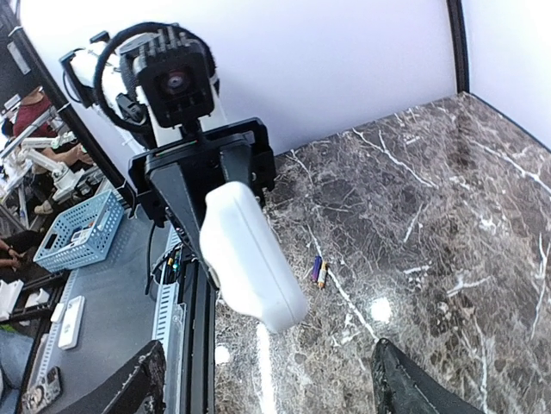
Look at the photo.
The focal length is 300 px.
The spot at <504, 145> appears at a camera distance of 45.6 cm.
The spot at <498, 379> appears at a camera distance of 22.7 cm.
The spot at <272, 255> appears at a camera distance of 8.6 cm.
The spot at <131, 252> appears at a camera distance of 66.1 cm.
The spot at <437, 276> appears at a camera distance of 35.5 cm.
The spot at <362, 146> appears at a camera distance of 62.4 cm.
